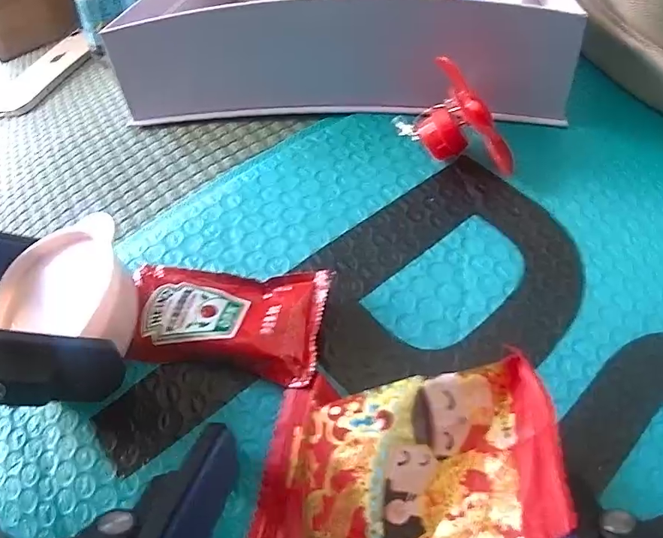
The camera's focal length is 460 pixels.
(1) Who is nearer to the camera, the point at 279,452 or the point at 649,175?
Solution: The point at 279,452.
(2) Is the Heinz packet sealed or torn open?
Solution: It looks sealed.
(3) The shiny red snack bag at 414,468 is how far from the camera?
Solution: 3.5 in.
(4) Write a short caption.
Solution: Red packets and a little propeller lie on a teal surface in front of a pale box.
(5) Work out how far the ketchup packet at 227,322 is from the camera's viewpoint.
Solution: 5.3 in.
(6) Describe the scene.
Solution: Several small items lie on a bumpy teal surface with large black lettering, including a red Heinz packet, a red and gold wrapper with cartoon faces, and a small red propeller. A pale cup-like object sits at the left between dark gripper parts. A light grey box stands at the back, next to a patch of grey textured material.
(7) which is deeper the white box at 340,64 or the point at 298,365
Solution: The white box at 340,64.
